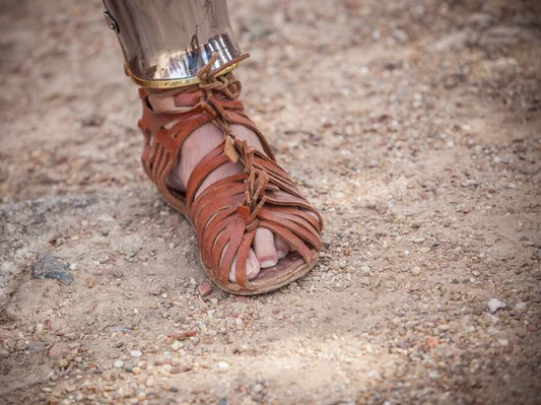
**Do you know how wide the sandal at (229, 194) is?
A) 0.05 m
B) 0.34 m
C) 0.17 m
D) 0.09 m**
D

